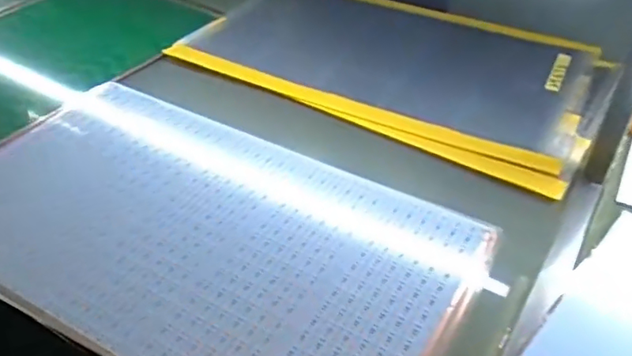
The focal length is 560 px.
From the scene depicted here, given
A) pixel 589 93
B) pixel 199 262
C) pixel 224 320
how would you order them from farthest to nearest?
pixel 589 93 > pixel 199 262 > pixel 224 320

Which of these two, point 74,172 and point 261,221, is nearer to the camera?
point 261,221

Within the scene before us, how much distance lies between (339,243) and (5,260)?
1.183 feet

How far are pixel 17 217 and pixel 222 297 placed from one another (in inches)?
10.93

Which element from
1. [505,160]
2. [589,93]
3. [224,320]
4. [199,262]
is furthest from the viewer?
[589,93]

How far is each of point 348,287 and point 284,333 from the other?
8.6cm

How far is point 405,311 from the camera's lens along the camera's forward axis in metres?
0.561

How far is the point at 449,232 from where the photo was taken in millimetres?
643

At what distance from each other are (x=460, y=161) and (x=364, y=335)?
308mm

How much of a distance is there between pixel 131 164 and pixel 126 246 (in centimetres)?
13.8

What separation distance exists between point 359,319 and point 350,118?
0.355 meters

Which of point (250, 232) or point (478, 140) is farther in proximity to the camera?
point (478, 140)

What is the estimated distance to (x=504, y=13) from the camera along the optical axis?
1.272 m

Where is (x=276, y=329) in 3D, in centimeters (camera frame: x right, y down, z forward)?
(-3.9, 15.1, 55.0)

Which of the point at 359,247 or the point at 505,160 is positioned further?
the point at 505,160

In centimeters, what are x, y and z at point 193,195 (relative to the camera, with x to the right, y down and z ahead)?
(-15.0, 2.2, 69.6)

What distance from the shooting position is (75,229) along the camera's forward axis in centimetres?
66.0

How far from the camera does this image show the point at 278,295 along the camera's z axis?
0.580 meters

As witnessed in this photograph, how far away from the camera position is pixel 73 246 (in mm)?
642

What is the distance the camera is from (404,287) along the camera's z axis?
58.7 cm

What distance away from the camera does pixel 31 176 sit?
73.2 centimetres

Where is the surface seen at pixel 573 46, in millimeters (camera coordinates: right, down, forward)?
(451, -230, 959)

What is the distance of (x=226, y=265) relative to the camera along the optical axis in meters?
0.617
